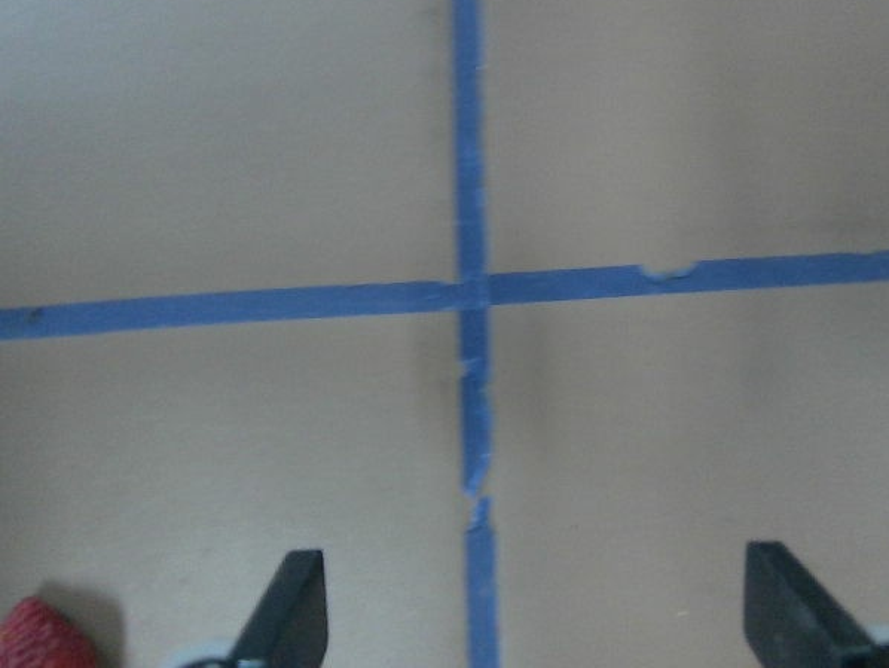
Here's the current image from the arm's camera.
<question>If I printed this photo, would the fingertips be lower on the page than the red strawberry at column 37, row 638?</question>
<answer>No.</answer>
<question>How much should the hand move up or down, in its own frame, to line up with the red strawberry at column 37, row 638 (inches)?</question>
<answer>It's 1.5 in down in the gripper's frame.</answer>
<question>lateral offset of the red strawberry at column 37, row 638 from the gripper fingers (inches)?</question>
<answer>5.4 in left, more or less.</answer>
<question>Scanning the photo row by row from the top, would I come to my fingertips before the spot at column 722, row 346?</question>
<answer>No.</answer>
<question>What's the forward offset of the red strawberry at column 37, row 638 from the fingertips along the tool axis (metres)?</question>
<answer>0.029 m.</answer>
